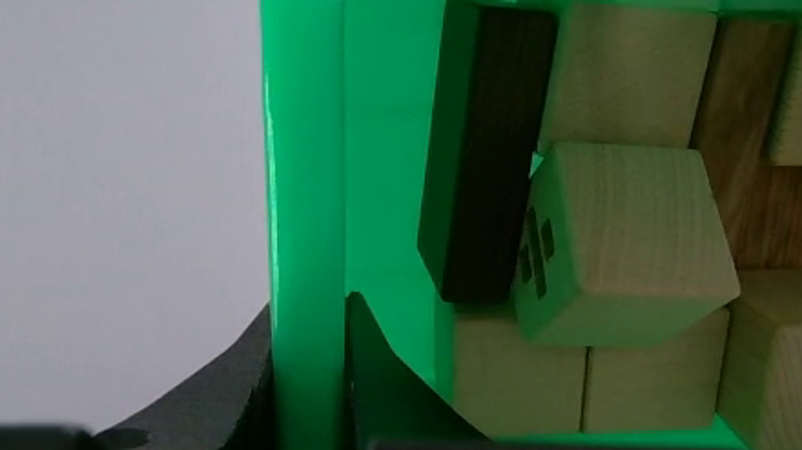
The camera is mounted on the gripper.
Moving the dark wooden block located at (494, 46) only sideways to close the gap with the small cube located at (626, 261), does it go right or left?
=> right
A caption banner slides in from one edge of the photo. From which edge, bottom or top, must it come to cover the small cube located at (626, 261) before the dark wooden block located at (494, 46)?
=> bottom
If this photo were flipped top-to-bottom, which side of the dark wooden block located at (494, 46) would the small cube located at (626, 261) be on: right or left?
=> right
